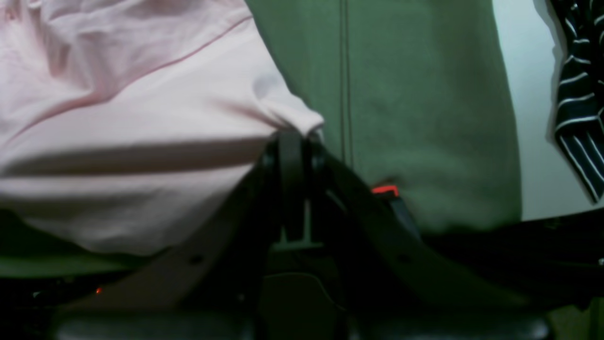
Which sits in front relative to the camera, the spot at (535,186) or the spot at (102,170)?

The spot at (102,170).

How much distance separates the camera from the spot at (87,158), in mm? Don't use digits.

One hundred sixty-seven millimetres.

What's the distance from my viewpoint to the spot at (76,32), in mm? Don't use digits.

One hundred eighty-one millimetres.

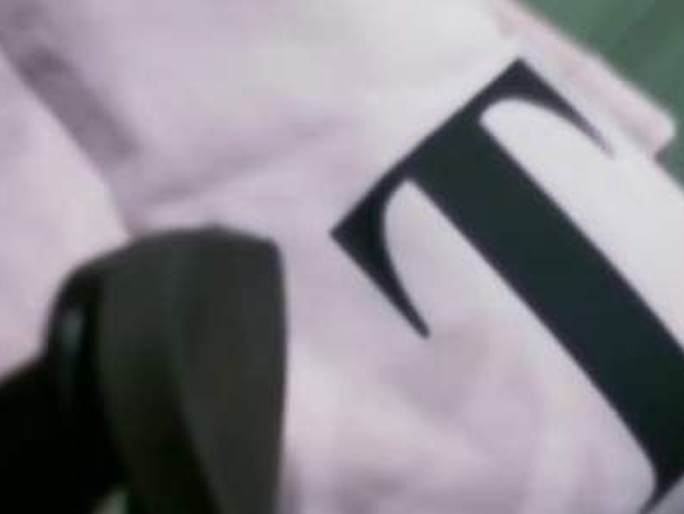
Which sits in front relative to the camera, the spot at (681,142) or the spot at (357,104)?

The spot at (357,104).

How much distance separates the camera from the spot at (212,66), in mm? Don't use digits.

One hundred ninety-one millimetres.

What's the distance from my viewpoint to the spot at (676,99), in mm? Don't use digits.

Two hundred twelve millimetres.

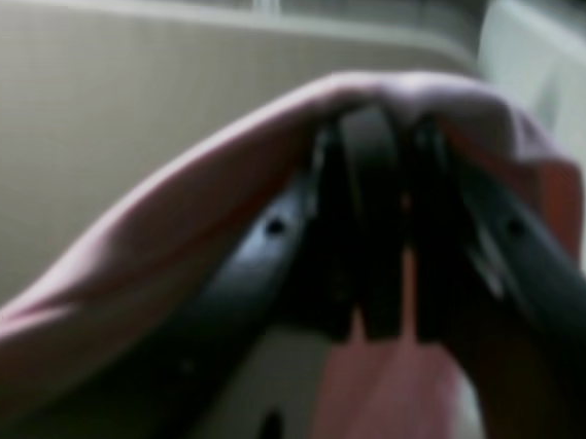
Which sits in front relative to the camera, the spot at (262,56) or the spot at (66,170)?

The spot at (262,56).

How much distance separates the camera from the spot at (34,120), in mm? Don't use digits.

Five hundred twenty-nine millimetres.

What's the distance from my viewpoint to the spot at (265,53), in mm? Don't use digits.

Four hundred forty-five millimetres.

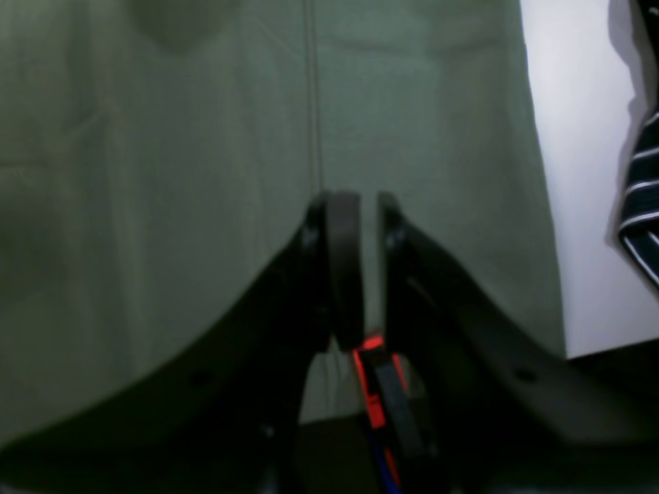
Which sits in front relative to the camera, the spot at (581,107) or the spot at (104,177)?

The spot at (104,177).

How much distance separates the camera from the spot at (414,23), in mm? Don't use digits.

Two hundred seventy-two millimetres.

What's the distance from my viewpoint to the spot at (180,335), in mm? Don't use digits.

Two hundred thirty-six millimetres.

